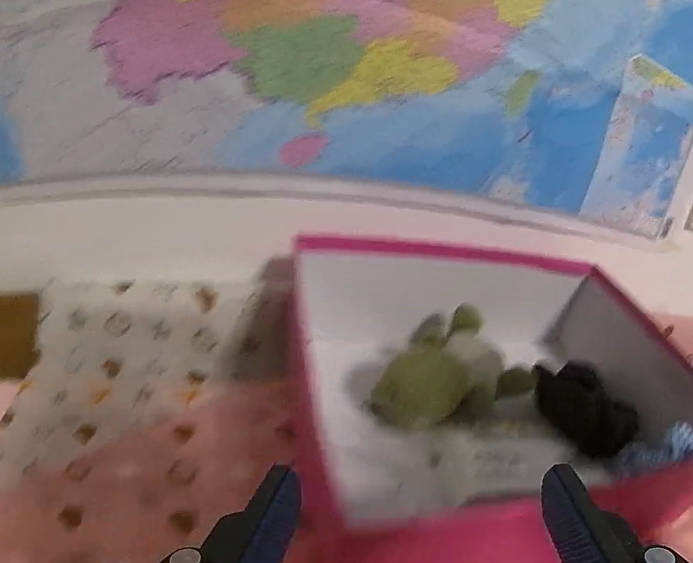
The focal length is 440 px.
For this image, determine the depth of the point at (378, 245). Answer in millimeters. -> The depth is 336 millimeters.
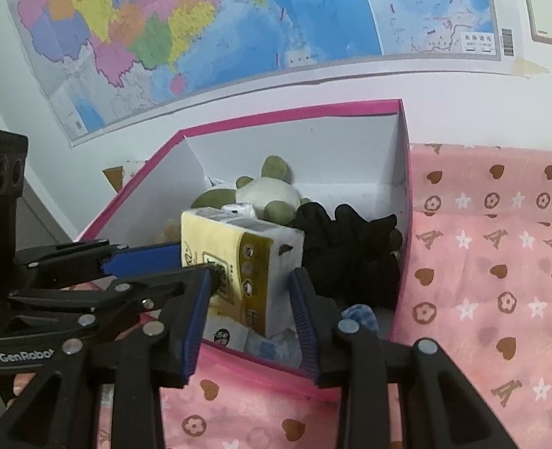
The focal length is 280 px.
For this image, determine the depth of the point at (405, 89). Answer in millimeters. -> The depth is 235 millimeters.
